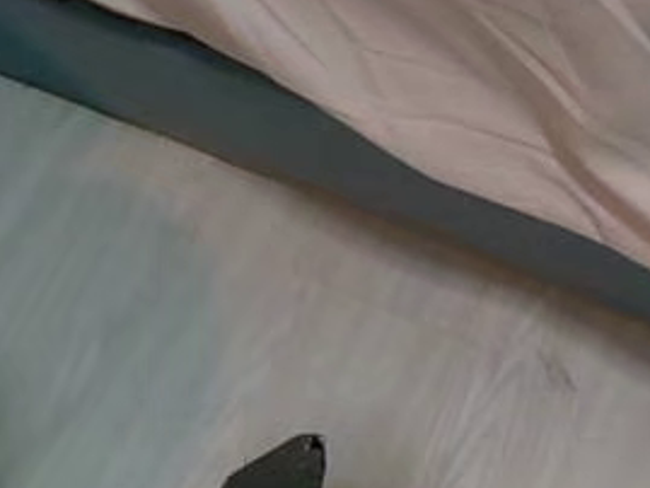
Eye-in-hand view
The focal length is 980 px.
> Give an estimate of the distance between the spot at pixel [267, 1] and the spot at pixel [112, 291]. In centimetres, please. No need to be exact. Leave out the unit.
41
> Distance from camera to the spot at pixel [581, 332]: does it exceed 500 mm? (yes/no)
Yes.
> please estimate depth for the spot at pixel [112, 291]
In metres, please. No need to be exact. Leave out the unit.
0.81
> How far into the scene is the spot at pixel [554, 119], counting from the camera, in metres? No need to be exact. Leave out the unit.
0.43
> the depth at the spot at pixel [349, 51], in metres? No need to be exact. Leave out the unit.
0.46
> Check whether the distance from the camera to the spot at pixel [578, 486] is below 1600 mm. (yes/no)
Yes.
